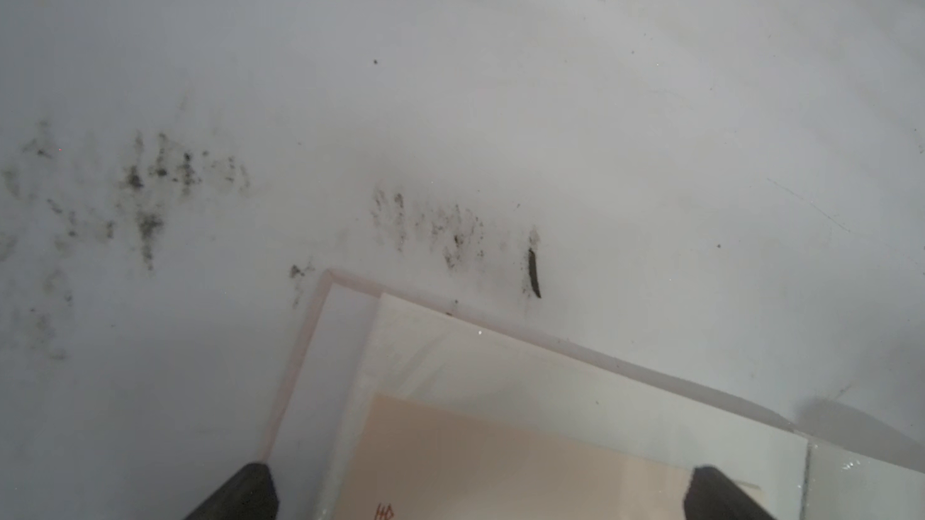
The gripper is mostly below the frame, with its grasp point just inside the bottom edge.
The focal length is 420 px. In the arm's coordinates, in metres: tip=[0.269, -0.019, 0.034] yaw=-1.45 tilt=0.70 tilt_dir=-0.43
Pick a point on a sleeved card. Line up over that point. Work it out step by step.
Sleeved card: at (515, 508)
Spot straight below the gripper: (458, 459)
Gap right in the image ≈ 0.016 m
Gap up in the image ≈ -0.015 m
Image right, in the arm's axes = (cos(yaw), sin(yaw)) = (cos(-1.45), sin(-1.45)) = (0.121, -0.993)
Image up, in the arm's axes = (-sin(yaw), cos(yaw)) = (0.993, 0.121)
Move = gap right × image right + gap up × image up = 0.016 × (0.121, -0.993) + (-0.015) × (0.993, 0.121) = (-0.013, -0.018) m
New position = tip + move = (0.269, -0.019) + (-0.013, -0.018) = (0.256, -0.037) m
Length of the move = √((-0.013)² + (-0.018)²) = 0.022 m
Lined up before moving (within 0.02 m)? 0.022 ≥ 0.02, so no
